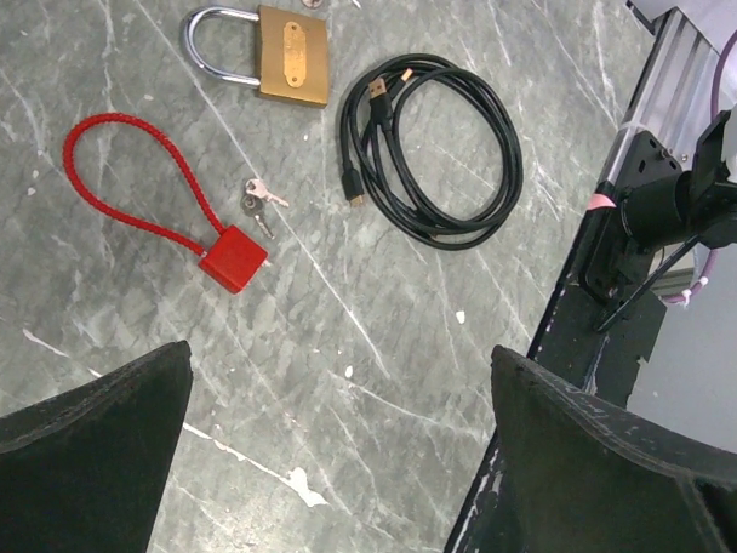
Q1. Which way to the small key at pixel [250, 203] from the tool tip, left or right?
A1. left

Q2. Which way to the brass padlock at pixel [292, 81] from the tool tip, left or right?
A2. left

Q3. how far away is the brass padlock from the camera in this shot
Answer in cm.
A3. 36.6

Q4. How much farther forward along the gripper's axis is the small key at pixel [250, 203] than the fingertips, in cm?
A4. 19.2

